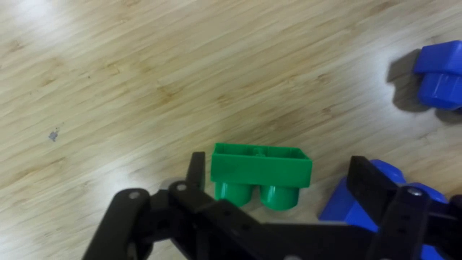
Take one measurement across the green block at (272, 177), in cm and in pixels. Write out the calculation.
Actual span ≈ 5.8 cm
Edge pixels: (211, 174), (309, 180)
Apparent span = √((309 - 211)² + (180 - 174)²) = 98 px
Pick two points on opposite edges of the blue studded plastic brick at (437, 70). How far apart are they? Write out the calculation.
Actual span ≈ 4.0 cm
Edge pixels: (437, 44), (437, 107)
Apparent span = 107 - 44 = 63 px
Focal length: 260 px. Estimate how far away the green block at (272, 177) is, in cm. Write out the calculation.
Distance from the camera = focal length · actual span / apparent span = 260 · 5.8 / 98 = 15.4 cm
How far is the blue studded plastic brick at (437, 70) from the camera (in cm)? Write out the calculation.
Distance from the camera = focal length · actual span / apparent span = 260 · 4.0 / 63 = 16.5 cm
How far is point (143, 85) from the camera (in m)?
0.187
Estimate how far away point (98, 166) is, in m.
0.191
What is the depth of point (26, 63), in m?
0.188
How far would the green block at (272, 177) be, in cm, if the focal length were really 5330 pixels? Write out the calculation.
Distance from the camera = focal length · actual span / apparent span = 5330 · 5.8 / 98 = 315.4 cm
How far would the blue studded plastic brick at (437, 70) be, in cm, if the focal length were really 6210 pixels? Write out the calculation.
Distance from the camera = focal length · actual span / apparent span = 6210 · 4.0 / 63 = 394.3 cm
